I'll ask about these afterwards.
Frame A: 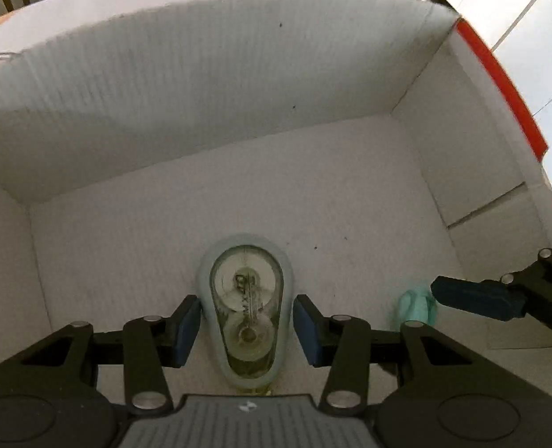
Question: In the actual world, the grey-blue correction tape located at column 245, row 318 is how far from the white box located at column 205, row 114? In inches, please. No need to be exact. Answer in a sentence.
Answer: It's about 4 inches.

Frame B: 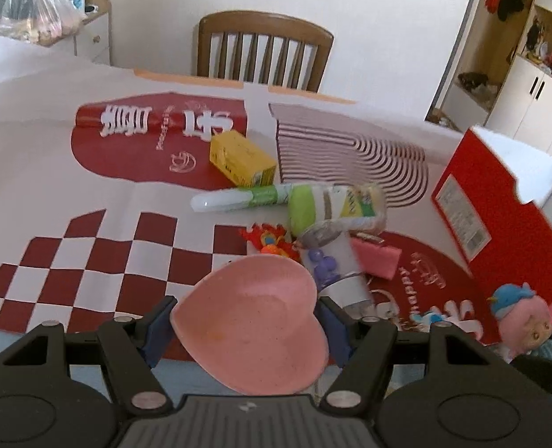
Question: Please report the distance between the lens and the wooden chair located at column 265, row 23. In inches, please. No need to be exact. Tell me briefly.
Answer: 37 inches.

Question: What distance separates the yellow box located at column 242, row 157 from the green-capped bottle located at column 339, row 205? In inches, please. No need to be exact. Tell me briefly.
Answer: Just about 4 inches.

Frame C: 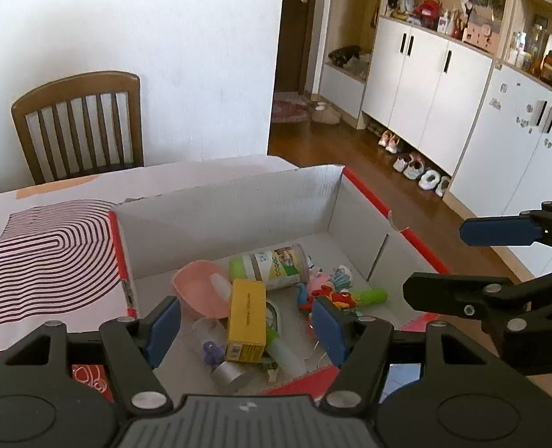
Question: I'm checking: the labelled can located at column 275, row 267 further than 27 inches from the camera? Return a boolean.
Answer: False

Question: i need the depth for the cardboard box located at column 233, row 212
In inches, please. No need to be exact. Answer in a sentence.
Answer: The cardboard box located at column 233, row 212 sits about 14 inches away.

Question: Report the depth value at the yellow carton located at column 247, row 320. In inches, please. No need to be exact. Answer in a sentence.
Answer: The camera is 10 inches from the yellow carton located at column 247, row 320.

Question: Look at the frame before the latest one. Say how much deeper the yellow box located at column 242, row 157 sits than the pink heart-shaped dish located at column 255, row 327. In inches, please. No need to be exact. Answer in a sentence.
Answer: Depth difference is 7 inches.

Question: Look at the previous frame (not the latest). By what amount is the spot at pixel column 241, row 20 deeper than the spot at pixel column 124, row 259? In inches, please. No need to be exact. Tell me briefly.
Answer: Roughly 27 inches.

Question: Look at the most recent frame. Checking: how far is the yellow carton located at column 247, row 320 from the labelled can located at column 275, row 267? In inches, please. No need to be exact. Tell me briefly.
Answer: ~3 inches

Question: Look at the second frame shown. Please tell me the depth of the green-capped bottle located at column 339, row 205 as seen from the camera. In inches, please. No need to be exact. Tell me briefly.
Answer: Roughly 10 inches.

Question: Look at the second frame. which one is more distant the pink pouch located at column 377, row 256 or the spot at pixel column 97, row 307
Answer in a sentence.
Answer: That's the pink pouch located at column 377, row 256.

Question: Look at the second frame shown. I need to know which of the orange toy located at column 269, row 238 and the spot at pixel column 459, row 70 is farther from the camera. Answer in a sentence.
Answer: It's the spot at pixel column 459, row 70.

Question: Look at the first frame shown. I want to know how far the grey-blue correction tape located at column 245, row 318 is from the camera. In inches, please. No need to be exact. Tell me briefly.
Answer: Depth: 6 inches.

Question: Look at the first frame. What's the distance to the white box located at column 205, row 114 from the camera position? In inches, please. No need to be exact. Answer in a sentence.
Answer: I'd say 6 inches.

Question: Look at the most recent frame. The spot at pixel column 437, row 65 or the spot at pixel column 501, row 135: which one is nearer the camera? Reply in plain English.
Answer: The spot at pixel column 501, row 135, by the look of it.

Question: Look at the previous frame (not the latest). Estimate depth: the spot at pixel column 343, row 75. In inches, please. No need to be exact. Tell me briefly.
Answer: 45 inches, roughly.

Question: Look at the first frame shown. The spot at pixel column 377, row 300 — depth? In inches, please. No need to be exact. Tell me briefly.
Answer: About 7 inches.

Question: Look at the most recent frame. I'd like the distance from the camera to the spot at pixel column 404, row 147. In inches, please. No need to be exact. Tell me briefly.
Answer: Around 91 inches.

